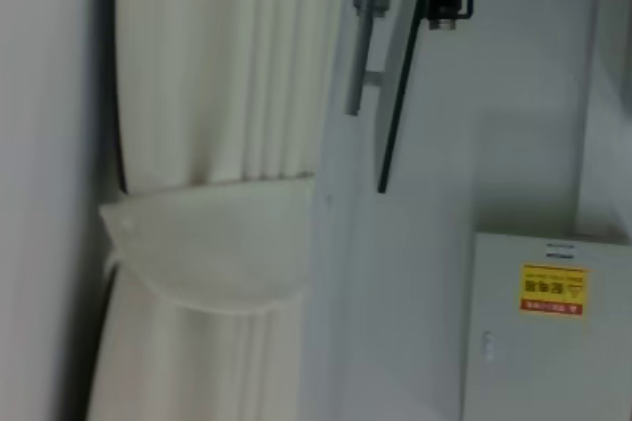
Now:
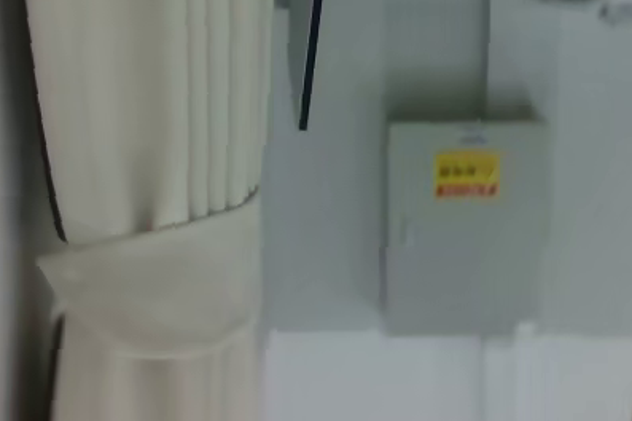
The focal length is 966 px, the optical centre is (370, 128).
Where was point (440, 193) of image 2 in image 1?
[524, 308]
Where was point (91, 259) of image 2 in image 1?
[148, 206]
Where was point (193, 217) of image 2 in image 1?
[246, 178]
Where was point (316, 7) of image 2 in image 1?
[404, 78]
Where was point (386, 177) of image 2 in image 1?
[469, 288]
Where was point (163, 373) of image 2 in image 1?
[203, 328]
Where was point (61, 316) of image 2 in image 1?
[115, 265]
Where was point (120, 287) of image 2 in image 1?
[171, 236]
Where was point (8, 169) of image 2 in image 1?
[84, 117]
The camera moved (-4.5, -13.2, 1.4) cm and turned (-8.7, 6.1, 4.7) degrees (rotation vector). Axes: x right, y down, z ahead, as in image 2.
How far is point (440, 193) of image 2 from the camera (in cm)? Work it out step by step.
Match in image 1: (524, 308)
Lens distortion: small
Without the rotation = (524, 308) rotated by (8.7, -6.1, -4.7) degrees = (426, 149)
Shift in y = 149 - 193 = -44 px
Pixels from centre = 149 - 128 = 21 px
Depth = (focal length * move down - pixels from centre * move ahead) / shift = (966 * (-13.2) - 21 * 1.4) / (-44) = (-12751.2 - 29.4) / (-44) = -12780.6 / (-44) = 290.5 cm
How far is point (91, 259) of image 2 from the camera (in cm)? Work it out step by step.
Match in image 1: (148, 206)
Lens distortion: small
Without the rotation = (148, 206) rotated by (8.7, -6.1, -4.7) degrees = (38, 82)
Shift in y = 82 - 259 = -177 px
Pixels from centre = 82 - 128 = -46 px
Depth = (focal length * move down - pixels from centre * move ahead) / shift = (966 * (-13.2) - (-46) * 1.4) / (-177) = (-12751.2 - (-64.4)) / (-177) = -12686.8 / (-177) = 71.7 cm
